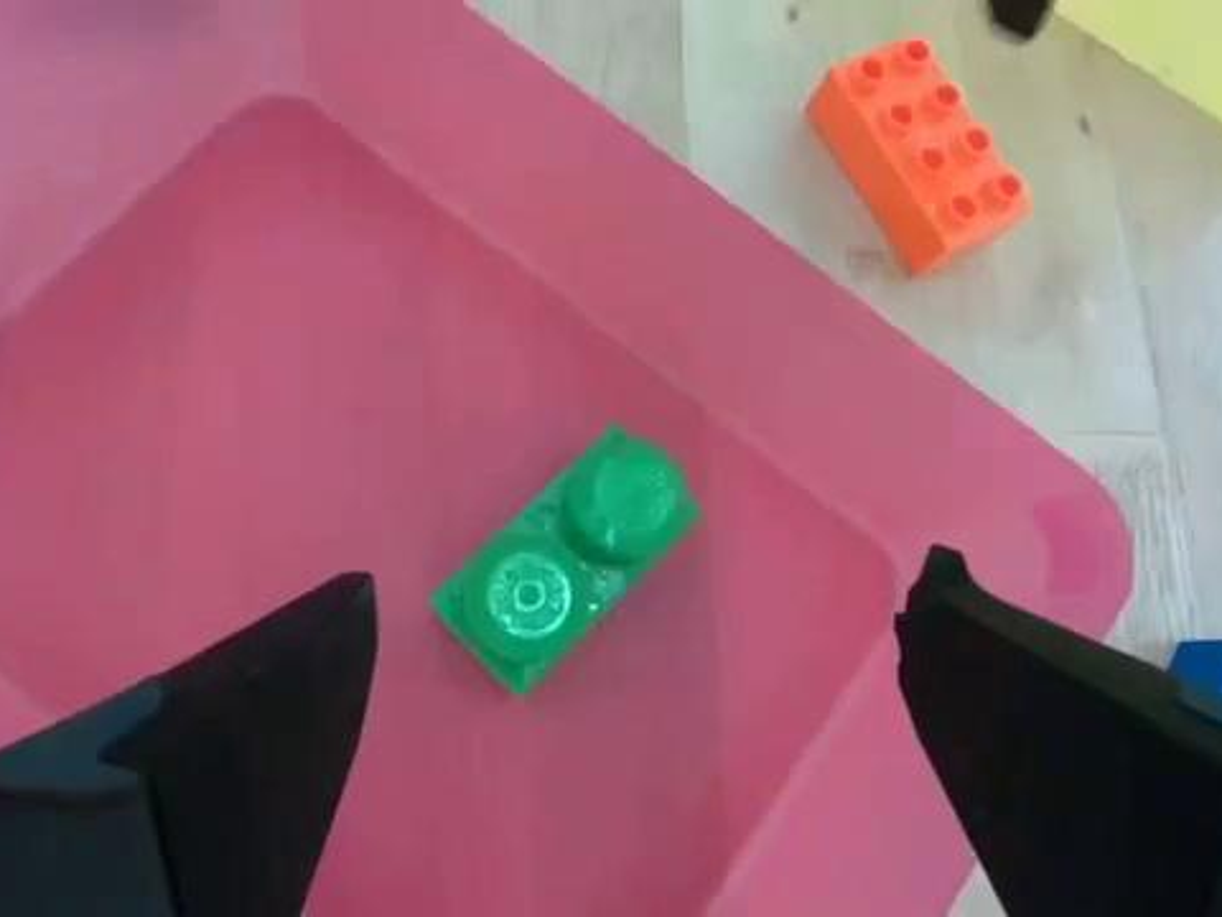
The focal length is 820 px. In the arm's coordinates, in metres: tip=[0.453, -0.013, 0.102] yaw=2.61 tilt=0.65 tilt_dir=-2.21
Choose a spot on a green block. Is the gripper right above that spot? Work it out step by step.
Green block: at (563, 566)
Spot straight below the gripper: (572, 641)
Offset right in the picture: about -0.002 m
Offset up in the picture: about 0.015 m
Picture right, in the arm's axes = (cos(yaw), sin(yaw)) = (cos(2.61), sin(2.61)) = (-0.862, 0.507)
Picture up, in the arm's axes = (-sin(yaw), cos(yaw)) = (-0.507, -0.862)
Move = offset right * picture right + offset up * picture up = -0.002 * (-0.862, 0.507) + 0.015 * (-0.507, -0.862) = (-0.006, -0.014) m
New position = tip + move = (0.453, -0.013) + (-0.006, -0.014) = (0.447, -0.027) m
Distance to move = sqrt((-0.006)^2 + (-0.014)^2) = 0.015 m
Lined up (within 0.02 m)? 0.015 < 0.02, so yes
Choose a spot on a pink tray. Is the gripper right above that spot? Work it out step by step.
Pink tray: at (39, 230)
Spot straight below the gripper: (572, 641)
Offset right in the picture: about -0.134 m
Offset up in the picture: about 0.102 m
Picture right, in the arm's axes = (cos(yaw), sin(yaw)) = (cos(2.61), sin(2.61)) = (-0.862, 0.507)
Picture up, in the arm's axes = (-sin(yaw), cos(yaw)) = (-0.507, -0.862)
Move = offset right * picture right + offset up * picture up = -0.134 * (-0.862, 0.507) + 0.102 * (-0.507, -0.862) = (0.064, -0.156) m
New position = tip + move = (0.453, -0.013) + (0.064, -0.156) = (0.517, -0.169) m
Distance to move = sqrt(0.064^2 + (-0.156)^2) = 0.169 m
Lined up (within 0.02 m)? 0.169 >= 0.02, so no
